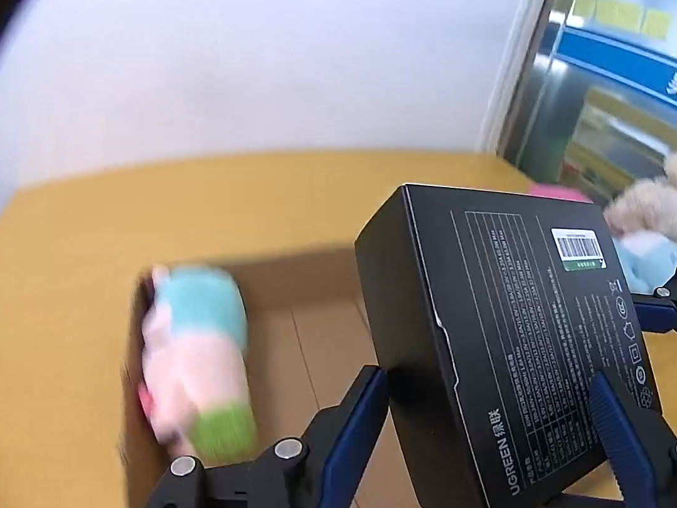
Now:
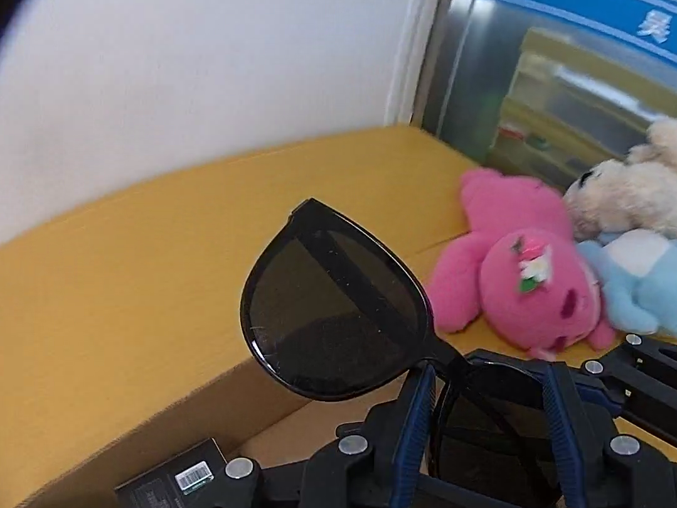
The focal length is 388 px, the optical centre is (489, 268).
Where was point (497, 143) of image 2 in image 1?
[562, 176]
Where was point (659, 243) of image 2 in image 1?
[658, 237]
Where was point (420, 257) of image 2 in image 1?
hidden
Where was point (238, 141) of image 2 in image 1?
[364, 140]
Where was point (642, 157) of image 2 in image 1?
[658, 183]
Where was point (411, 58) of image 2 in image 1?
[501, 102]
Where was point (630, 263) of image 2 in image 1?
[634, 248]
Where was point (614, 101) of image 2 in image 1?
[647, 144]
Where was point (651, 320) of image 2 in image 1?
[645, 286]
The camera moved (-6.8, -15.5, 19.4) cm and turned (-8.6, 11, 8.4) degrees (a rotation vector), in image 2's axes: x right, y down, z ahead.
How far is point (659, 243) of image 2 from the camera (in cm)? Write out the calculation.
Match in image 1: (658, 237)
Lens distortion: too large to triangulate
Depth ≈ 47.0 cm
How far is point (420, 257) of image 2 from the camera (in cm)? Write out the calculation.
Match in image 1: hidden, so can't triangulate
Depth ≈ 50.8 cm
